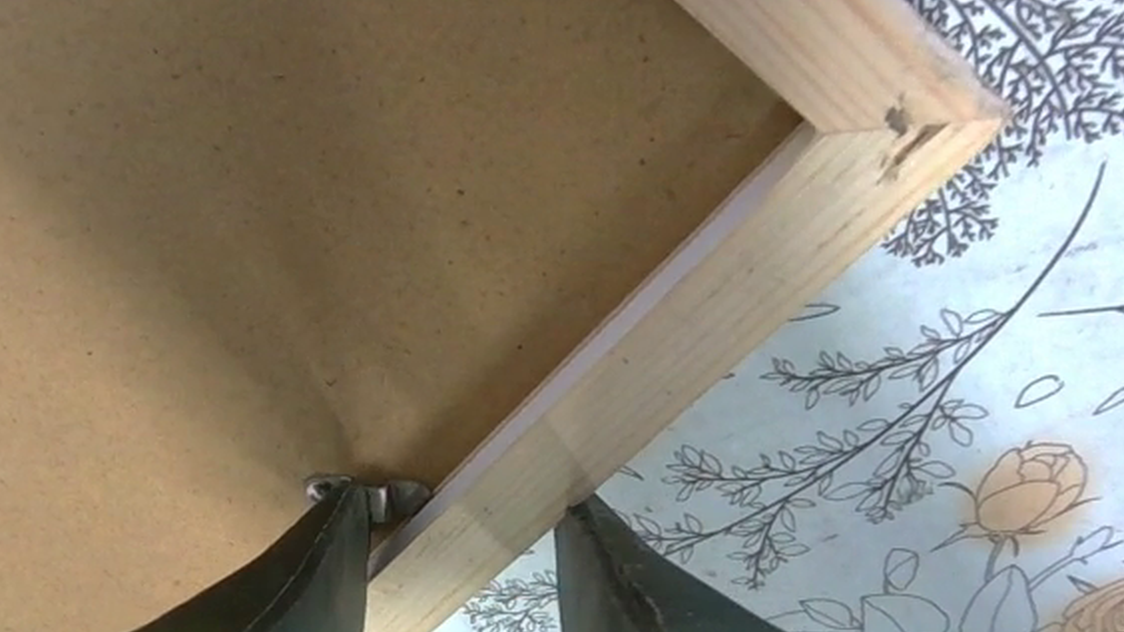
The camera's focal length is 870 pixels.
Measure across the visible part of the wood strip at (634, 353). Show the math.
Real span ≈ 1.8 cm
Endpoints: (606, 321), (684, 409)
Span in the image = √((684 - 606)² + (409 - 321)²) = 118 px
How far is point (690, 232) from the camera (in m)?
0.122
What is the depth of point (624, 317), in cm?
12.7
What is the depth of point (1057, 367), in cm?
13.0
